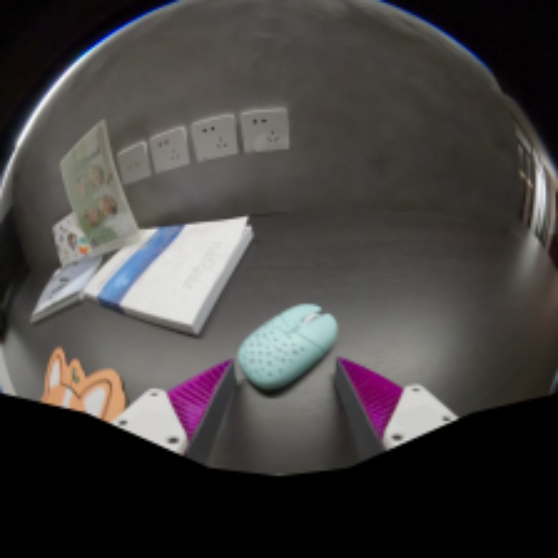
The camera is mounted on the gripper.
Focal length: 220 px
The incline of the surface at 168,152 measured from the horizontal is 90°.
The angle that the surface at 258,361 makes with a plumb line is 69°.
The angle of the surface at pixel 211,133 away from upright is 0°.
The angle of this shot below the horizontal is 40°.
